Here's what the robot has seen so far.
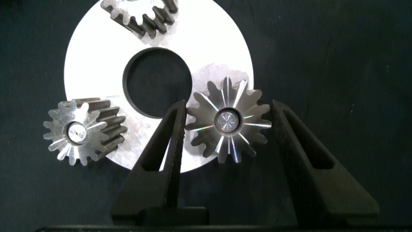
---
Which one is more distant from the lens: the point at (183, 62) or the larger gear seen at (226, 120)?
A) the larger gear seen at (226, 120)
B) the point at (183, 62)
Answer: B
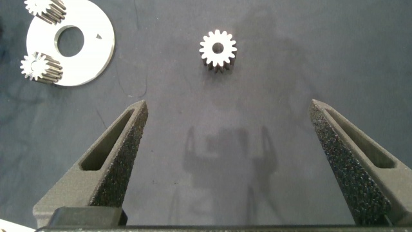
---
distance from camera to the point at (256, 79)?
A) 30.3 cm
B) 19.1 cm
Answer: A
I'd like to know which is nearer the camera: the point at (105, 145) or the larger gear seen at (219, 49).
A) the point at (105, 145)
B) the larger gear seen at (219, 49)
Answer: A
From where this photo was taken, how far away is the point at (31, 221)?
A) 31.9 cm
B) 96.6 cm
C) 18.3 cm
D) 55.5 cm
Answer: A
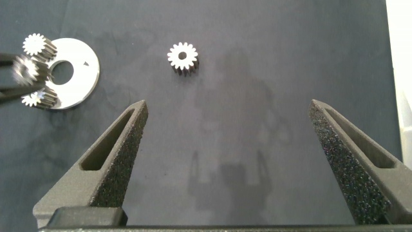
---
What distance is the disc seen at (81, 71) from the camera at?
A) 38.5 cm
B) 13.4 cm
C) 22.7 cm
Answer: A
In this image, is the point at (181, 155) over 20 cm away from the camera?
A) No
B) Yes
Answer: B
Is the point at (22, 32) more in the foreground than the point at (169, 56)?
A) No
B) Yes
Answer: A
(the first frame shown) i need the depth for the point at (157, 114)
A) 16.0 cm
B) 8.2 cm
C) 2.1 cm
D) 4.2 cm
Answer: A
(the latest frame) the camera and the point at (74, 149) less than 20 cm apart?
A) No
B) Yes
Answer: A
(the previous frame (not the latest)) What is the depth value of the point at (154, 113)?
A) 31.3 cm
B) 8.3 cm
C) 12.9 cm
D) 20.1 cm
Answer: A
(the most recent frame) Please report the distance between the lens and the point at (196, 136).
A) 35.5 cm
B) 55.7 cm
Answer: A
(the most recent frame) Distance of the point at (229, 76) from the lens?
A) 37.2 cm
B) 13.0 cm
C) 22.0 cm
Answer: A
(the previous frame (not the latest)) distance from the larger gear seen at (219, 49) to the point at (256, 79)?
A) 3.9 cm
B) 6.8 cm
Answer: B
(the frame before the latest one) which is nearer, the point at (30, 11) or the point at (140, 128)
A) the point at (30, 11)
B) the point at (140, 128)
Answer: B
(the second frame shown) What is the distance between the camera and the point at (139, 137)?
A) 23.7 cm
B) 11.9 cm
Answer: B
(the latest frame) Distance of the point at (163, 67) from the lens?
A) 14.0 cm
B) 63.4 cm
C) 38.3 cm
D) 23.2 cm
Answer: C
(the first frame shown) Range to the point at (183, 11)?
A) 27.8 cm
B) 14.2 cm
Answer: B
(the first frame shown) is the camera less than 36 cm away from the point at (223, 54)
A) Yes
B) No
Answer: A
